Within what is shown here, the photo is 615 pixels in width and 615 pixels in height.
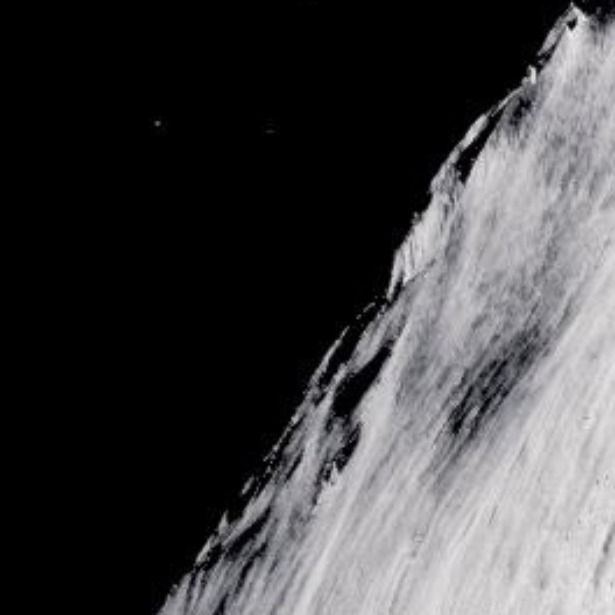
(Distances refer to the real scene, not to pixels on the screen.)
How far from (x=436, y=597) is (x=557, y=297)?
29992 millimetres

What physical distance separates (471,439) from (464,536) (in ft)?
48.9

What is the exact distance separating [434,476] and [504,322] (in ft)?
85.6

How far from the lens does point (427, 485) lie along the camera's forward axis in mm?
35623

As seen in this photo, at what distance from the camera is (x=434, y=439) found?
154 ft

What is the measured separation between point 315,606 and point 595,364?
4363 cm

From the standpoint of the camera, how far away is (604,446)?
930cm

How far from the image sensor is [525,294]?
58895 millimetres

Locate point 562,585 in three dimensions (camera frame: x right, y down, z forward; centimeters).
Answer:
(275, 300, 765)

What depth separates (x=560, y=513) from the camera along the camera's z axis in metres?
9.77

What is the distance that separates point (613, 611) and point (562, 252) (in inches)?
2065

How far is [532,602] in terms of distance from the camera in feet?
28.2

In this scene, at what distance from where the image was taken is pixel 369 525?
1912 inches

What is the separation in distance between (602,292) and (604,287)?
1.88 ft

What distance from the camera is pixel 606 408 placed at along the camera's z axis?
10.5 metres

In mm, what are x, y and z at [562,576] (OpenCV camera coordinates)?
(2812, 2975, 7853)

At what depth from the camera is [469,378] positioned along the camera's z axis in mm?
55073

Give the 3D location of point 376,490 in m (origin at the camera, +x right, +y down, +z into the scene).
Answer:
(5.83, 15.53, 60.66)

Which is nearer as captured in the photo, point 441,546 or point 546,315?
point 441,546
